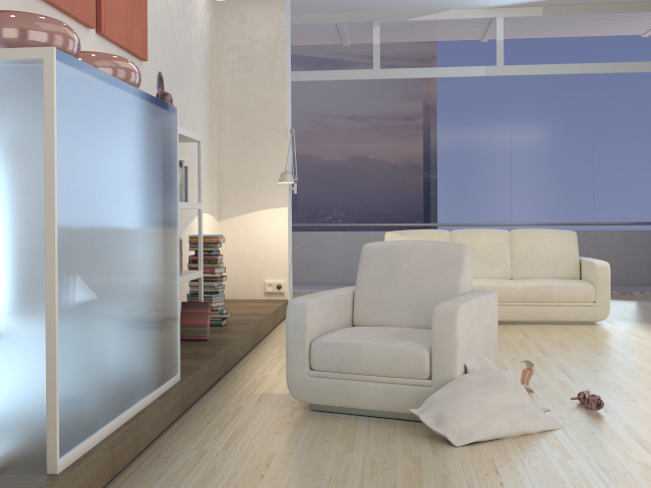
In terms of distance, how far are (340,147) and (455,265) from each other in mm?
12423

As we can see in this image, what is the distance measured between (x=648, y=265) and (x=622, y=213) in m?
0.70

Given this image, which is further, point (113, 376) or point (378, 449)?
point (378, 449)

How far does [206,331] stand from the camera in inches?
235

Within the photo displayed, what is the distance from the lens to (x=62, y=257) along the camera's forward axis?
2919mm

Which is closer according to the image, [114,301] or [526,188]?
[114,301]

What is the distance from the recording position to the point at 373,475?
11.4 ft

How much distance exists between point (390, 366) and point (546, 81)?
7.70m

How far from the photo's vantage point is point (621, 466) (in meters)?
3.61

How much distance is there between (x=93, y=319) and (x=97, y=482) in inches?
23.0

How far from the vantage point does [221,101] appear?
29.2ft

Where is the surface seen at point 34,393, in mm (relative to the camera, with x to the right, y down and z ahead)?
(-952, 489, 2880)

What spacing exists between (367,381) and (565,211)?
741 cm

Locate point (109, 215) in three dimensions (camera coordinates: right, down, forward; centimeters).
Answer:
(-84, -11, 341)

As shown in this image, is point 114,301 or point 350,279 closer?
point 114,301

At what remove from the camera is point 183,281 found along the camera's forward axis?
18.1ft

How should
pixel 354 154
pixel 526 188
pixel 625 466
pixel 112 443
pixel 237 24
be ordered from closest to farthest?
pixel 112 443
pixel 625 466
pixel 237 24
pixel 526 188
pixel 354 154

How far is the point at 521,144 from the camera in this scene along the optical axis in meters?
11.2

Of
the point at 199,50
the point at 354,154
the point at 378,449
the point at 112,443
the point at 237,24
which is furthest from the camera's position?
the point at 354,154

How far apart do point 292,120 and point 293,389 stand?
1227 centimetres

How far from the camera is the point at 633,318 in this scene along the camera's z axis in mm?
8692

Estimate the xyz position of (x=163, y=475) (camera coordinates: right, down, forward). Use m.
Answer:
(-0.63, 0.90, 3.44)

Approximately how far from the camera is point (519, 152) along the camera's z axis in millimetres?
11248
